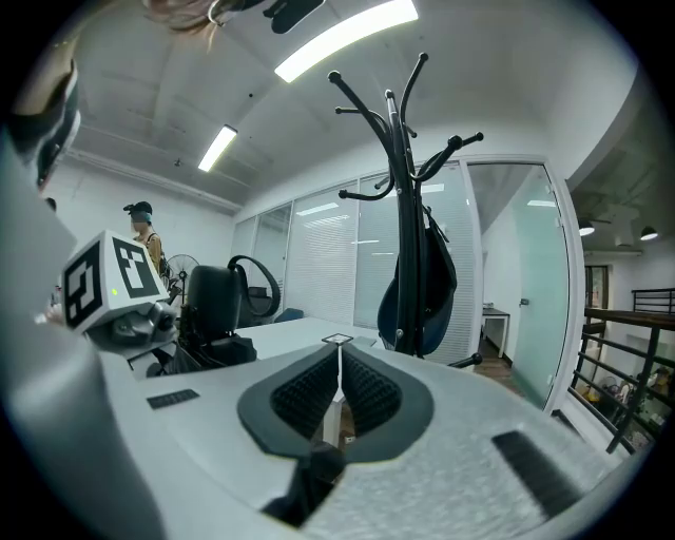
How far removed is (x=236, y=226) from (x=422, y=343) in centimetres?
435.2

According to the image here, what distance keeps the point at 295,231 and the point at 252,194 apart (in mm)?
2043

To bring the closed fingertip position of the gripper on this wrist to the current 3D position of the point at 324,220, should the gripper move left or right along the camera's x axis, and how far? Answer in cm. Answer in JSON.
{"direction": "left", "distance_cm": 20.1}

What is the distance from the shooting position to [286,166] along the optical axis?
8.605 feet

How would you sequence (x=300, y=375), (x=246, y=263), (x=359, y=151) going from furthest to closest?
(x=246, y=263) > (x=359, y=151) > (x=300, y=375)

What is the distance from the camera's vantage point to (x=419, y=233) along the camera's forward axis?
266 mm

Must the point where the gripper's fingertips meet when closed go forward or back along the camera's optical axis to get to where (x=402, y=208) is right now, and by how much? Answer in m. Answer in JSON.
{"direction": "forward", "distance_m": 0.165}

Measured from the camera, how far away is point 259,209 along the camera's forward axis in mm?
2882

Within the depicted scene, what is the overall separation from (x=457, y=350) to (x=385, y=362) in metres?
1.508

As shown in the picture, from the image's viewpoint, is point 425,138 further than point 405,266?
Yes

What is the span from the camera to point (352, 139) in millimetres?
1889

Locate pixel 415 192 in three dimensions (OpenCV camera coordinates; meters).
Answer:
(0.142, -0.141, 0.273)

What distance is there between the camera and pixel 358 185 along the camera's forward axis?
68.53 inches

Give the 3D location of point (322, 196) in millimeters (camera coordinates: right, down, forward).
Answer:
(-251, -932, 2029)

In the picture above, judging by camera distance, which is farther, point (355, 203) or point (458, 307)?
point (355, 203)

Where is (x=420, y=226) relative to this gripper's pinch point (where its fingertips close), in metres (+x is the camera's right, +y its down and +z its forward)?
(0.152, -0.125, 0.161)

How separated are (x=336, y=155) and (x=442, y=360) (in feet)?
8.854

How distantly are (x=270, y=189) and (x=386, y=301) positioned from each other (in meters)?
3.281

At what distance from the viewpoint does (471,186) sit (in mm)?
1114

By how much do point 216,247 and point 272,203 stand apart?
191.5cm

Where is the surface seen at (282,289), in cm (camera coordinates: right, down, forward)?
(-84.9, 34.2, 220.3)

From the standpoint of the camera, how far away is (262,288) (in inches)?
91.59

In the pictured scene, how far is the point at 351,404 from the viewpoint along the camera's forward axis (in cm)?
8.6

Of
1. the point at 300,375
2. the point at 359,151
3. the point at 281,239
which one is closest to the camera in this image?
the point at 300,375

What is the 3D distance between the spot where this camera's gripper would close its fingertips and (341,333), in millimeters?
1271

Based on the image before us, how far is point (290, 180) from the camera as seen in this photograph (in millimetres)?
2473

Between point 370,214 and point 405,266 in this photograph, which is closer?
point 405,266
